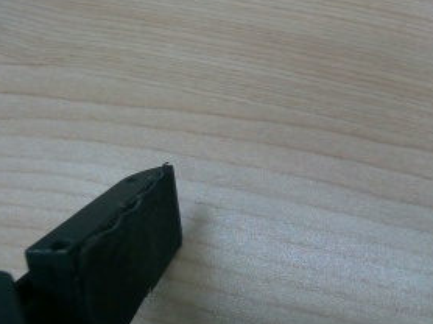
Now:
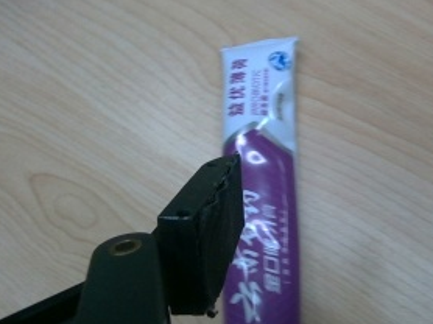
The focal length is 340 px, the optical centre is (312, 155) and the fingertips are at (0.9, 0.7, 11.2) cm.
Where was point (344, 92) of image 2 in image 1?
[56, 70]
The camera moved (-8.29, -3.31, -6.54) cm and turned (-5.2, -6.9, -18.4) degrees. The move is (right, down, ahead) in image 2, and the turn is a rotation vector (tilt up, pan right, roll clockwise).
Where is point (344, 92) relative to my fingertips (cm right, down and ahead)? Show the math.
Match in image 1: (56, 70)
Lens distortion: small
With the camera's turn undone = (56, 70) rotated by (5.2, 6.9, 18.4) degrees = (149, -24)
Parallax in x = 149 - 344 = -195 px
Pixels from centre = 149 - 312 = -163 px
Depth = (focal length * move right - pixels from centre * move ahead) / parallax = (340 * (-8.29) - (-163) * (-6.54)) / (-195) = (-2818.6 - 1066.02) / (-195) = -3884.62 / (-195) = 19.9 cm
Right of the camera = (x - centre x) * depth / focal length = (344 - 312) * 19.9 / 340 = 1.9 cm
Down from the camera = (y - centre y) * depth / focal length = (92 - 155) * 19.9 / 340 = -3.7 cm
Offset = (right, down, depth) - fingertips = (1.9, -3.7, 19.9) - (0.9, 0.7, 11.2) = (1.0, -4.4, 8.7) cm
If I closed now, would that point be between the fingertips? no
